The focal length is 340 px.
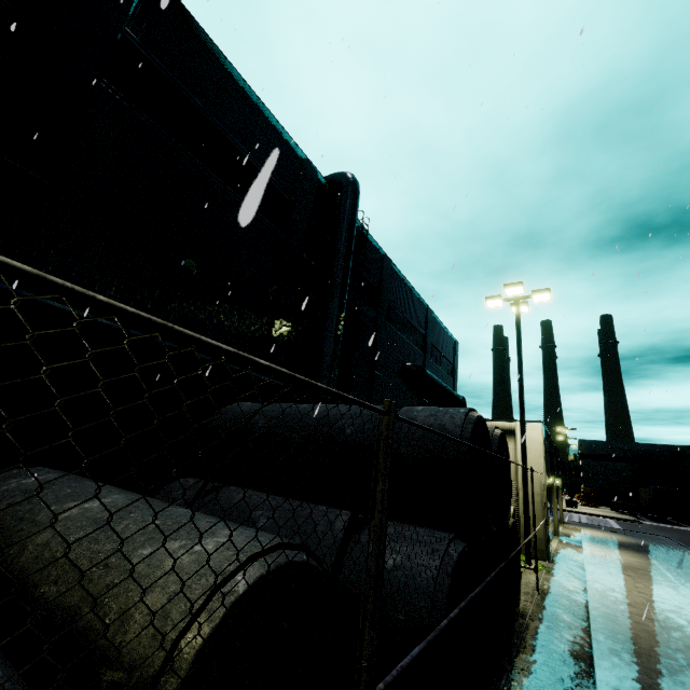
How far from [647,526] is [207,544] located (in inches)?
1835

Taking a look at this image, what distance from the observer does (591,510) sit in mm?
44406

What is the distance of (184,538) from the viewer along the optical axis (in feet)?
9.73

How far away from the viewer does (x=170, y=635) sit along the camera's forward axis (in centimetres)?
213

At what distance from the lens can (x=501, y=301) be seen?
14695mm

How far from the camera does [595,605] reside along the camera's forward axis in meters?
8.09

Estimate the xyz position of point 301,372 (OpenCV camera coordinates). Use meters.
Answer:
(-1.80, 1.13, 14.22)

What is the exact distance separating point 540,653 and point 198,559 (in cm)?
645

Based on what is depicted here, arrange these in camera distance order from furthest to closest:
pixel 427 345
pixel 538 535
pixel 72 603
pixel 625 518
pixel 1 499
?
pixel 625 518
pixel 427 345
pixel 538 535
pixel 1 499
pixel 72 603

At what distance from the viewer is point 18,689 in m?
1.30

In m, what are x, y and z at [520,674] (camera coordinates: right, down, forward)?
(2.59, 4.87, 5.10)

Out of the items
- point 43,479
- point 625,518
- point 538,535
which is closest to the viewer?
point 43,479

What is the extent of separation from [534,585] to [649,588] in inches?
152

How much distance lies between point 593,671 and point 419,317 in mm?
22158

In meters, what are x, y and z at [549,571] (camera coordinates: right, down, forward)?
(6.42, 7.13, 10.84)

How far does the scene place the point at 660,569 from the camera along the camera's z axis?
13.0 meters

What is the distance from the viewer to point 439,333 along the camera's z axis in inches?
1198

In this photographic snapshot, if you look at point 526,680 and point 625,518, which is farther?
point 625,518

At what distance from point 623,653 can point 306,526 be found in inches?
235

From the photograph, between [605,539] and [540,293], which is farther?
[605,539]

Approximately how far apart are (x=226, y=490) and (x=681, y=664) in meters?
8.16

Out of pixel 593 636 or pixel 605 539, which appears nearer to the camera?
pixel 593 636

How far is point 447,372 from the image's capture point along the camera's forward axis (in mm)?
32156
